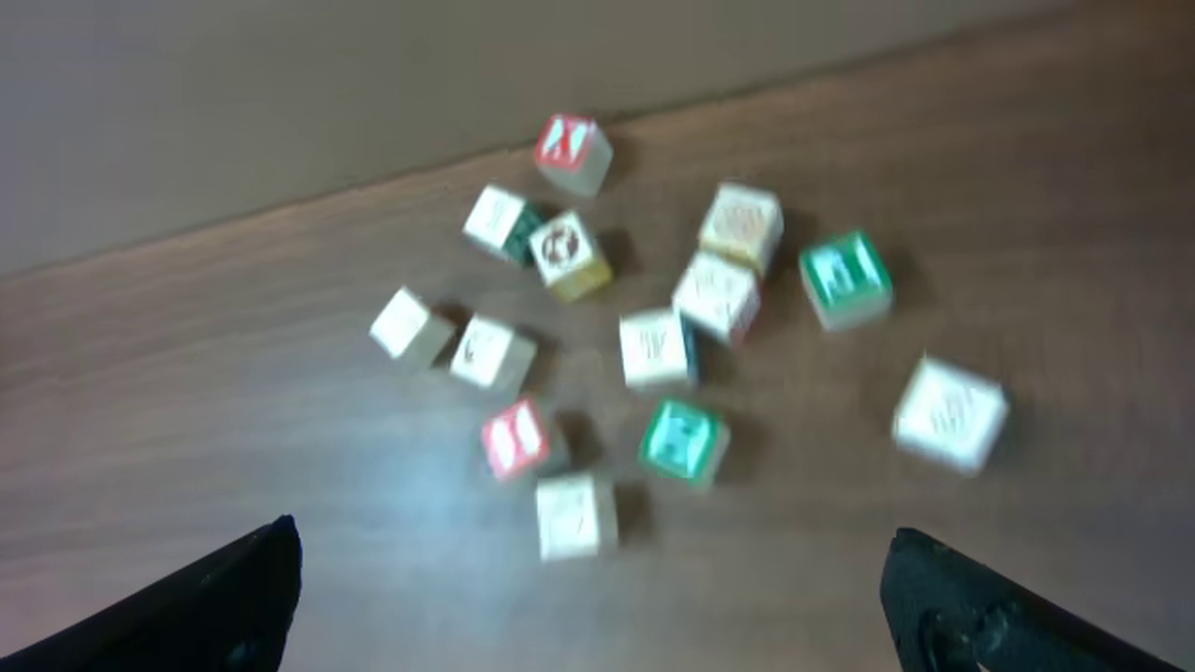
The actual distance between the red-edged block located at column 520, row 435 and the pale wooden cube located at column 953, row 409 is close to 188 millimetres.
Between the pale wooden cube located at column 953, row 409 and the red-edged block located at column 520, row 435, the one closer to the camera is the pale wooden cube.
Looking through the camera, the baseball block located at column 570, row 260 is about 314 millimetres away.
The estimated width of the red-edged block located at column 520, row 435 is 36 millimetres.
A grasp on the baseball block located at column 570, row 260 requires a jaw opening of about 33 millimetres.
